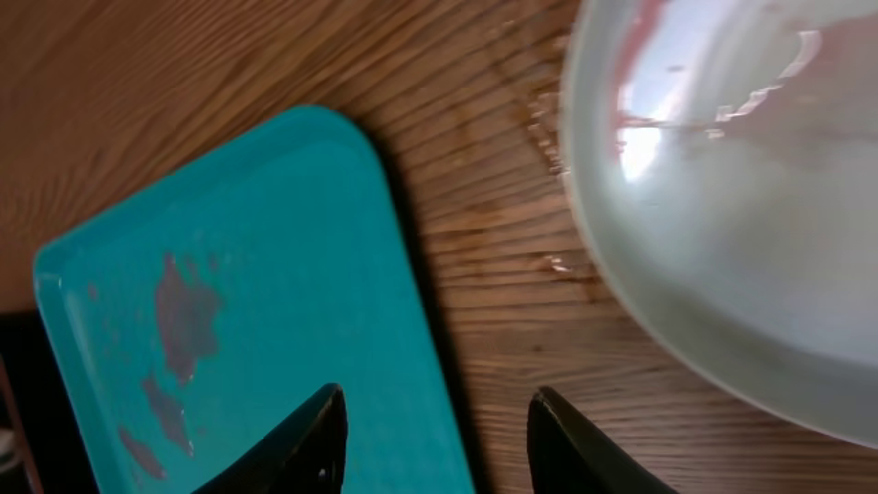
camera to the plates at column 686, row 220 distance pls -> Estimated at 0.152 meters.
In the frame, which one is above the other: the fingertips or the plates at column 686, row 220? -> In the frame, the plates at column 686, row 220 is above the fingertips.
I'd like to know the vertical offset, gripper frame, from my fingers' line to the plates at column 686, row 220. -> Move 0.016 meters up.
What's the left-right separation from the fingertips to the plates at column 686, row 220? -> Maybe 0.086 meters to the right.
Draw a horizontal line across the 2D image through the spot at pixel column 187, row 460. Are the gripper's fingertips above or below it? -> The gripper's fingertips appear above the spot at pixel column 187, row 460 in the 2D image.
